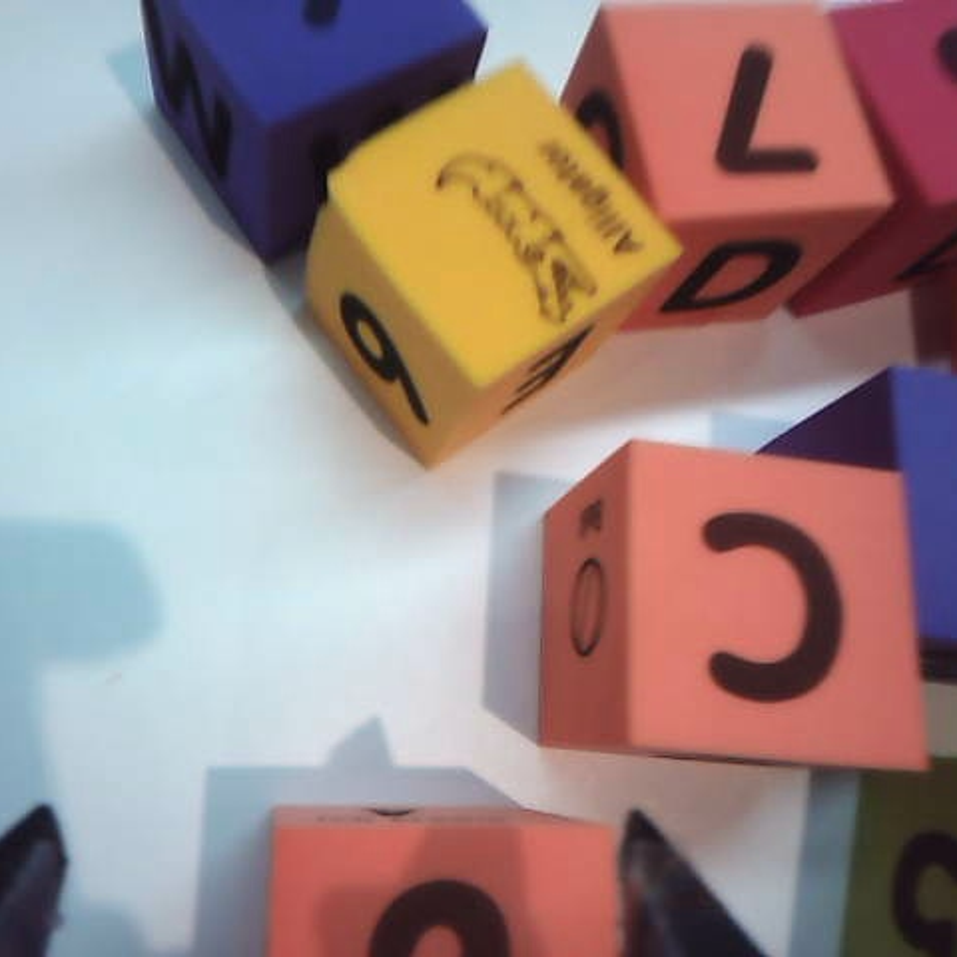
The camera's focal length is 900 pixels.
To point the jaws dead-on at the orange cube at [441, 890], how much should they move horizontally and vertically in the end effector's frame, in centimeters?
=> 1 centimeter right and 3 centimeters down
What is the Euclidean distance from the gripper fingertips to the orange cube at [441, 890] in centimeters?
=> roughly 4 centimeters
